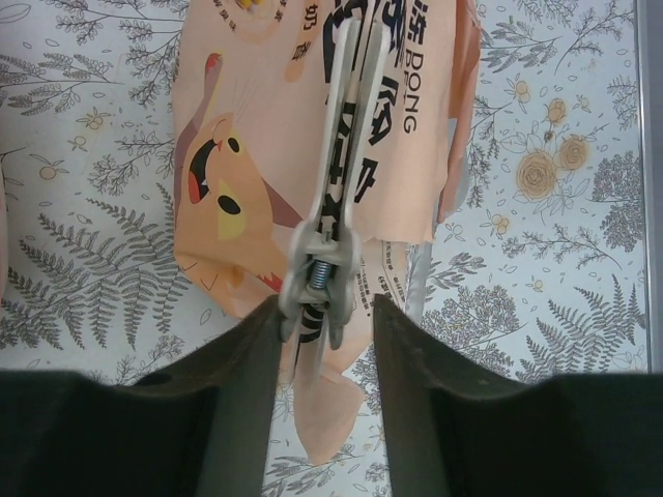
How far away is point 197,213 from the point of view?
18.5 centimetres

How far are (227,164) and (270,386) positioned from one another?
0.094m

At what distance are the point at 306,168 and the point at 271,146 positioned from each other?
0.016 metres

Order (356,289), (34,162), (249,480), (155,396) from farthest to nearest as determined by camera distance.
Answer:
1. (34,162)
2. (356,289)
3. (249,480)
4. (155,396)

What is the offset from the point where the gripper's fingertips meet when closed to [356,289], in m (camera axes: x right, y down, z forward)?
(0.015, 0.000, 0.070)

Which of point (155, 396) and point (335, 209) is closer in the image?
point (155, 396)

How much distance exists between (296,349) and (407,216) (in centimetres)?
7.3

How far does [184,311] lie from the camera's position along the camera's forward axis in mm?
277

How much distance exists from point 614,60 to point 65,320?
47.1cm

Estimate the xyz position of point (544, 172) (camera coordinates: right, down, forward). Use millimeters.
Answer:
(178, -68, 339)

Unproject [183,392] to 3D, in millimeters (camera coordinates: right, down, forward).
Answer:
(-23, 22, 62)

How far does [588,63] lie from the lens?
33.8cm

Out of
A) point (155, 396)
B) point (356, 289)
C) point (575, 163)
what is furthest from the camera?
point (575, 163)

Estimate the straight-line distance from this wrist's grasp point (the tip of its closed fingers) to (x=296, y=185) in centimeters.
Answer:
4.6

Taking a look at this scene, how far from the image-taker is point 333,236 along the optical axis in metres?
0.130

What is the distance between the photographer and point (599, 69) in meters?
0.341

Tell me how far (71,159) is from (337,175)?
20.7 centimetres

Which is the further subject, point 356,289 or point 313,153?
point 356,289

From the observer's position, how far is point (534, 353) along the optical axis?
14.06 inches

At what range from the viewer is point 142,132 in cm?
25.8

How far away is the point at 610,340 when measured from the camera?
14.92 inches

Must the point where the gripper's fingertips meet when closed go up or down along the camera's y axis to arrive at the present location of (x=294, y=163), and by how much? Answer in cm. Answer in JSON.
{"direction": "up", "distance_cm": 5.2}

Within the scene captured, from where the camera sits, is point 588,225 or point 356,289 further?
point 588,225

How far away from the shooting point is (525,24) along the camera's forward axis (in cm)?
31.9

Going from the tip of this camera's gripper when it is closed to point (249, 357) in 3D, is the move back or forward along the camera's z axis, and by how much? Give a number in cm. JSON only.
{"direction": "back", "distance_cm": 6.1}

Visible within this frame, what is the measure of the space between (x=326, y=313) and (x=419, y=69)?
0.101 m

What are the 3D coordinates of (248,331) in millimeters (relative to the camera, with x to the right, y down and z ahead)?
(-22, 20, 105)
